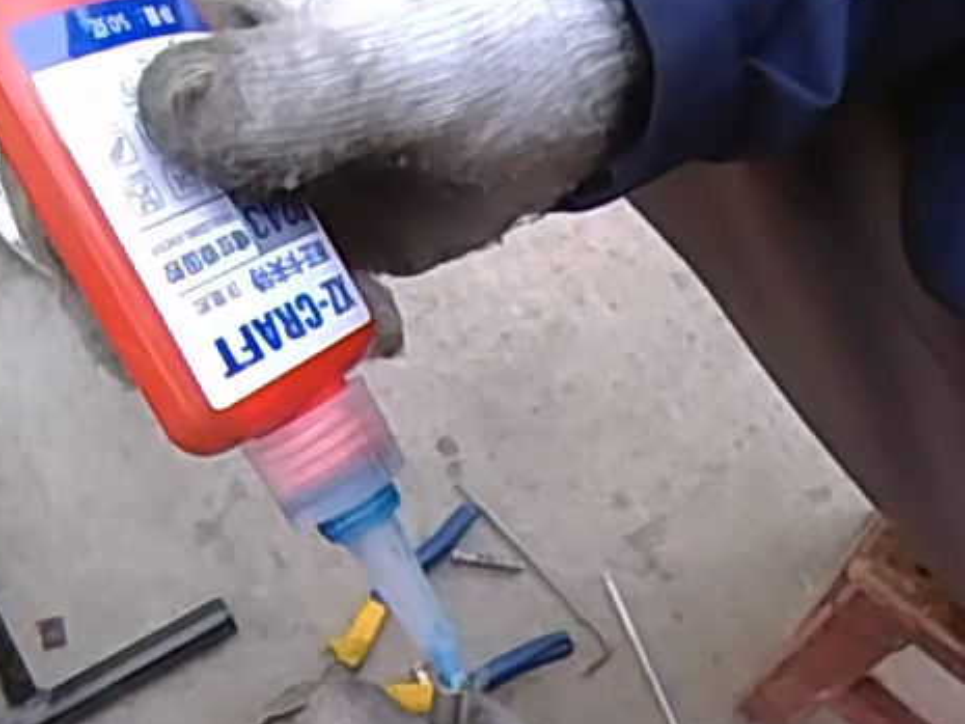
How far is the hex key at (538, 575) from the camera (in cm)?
82.4
